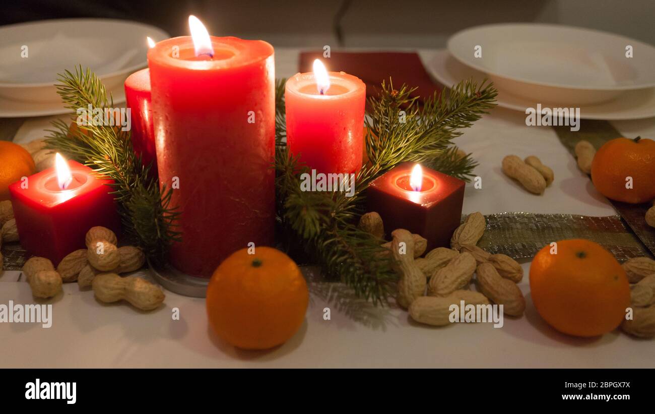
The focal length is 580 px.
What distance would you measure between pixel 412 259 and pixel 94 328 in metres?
0.27

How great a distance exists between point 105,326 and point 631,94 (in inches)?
32.8

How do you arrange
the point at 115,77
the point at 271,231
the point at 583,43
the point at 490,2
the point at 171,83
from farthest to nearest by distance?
1. the point at 490,2
2. the point at 583,43
3. the point at 115,77
4. the point at 271,231
5. the point at 171,83

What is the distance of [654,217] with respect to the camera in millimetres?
602

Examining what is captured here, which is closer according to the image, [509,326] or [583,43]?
[509,326]

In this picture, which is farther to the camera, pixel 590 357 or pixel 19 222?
pixel 19 222

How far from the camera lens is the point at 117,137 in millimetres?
558

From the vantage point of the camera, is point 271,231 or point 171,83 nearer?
point 171,83

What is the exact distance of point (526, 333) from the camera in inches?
18.9

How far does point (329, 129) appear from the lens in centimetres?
54

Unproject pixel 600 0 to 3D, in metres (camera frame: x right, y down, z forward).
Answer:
(0.68, -0.52, 1.46)

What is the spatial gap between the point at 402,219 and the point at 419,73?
52 centimetres

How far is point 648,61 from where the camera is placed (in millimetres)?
927

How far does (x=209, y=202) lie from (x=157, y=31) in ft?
1.93

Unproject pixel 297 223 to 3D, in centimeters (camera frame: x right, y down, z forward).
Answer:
(-3, 1, 49)

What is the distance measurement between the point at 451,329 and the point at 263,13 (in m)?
1.19

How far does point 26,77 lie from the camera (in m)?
0.93

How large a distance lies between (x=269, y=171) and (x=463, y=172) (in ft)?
0.84

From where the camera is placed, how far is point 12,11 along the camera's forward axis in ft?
4.32

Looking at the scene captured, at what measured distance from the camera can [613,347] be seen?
1.53 feet

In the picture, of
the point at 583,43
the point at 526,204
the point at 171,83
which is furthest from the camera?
the point at 583,43

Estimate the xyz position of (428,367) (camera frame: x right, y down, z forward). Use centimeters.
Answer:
(8, 12, 44)

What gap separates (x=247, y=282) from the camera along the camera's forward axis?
0.43m
